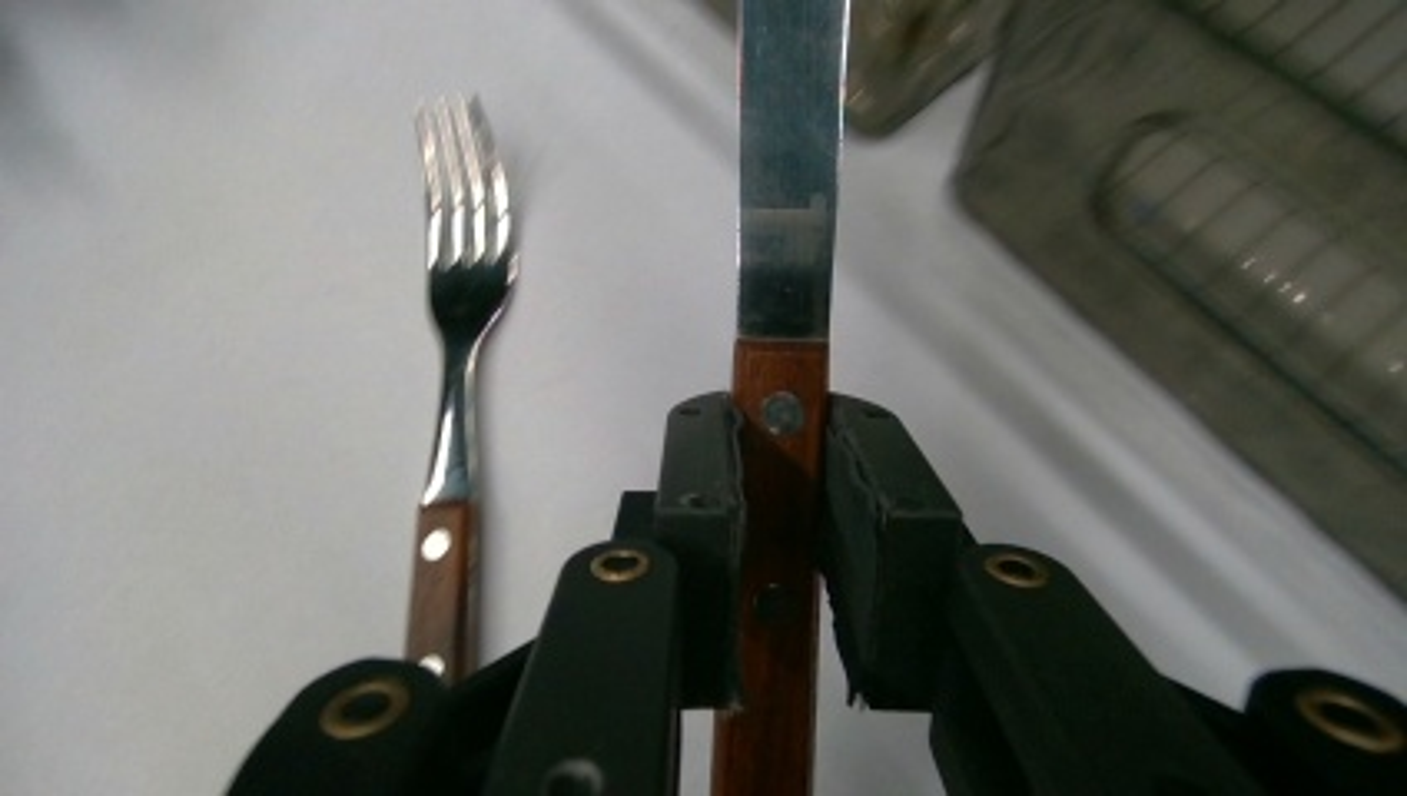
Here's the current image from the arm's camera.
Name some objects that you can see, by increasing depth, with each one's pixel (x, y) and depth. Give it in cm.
- gray metal tray: [1219, 190], 11.5 cm
- fork with wooden handle: [472, 270], 19.0 cm

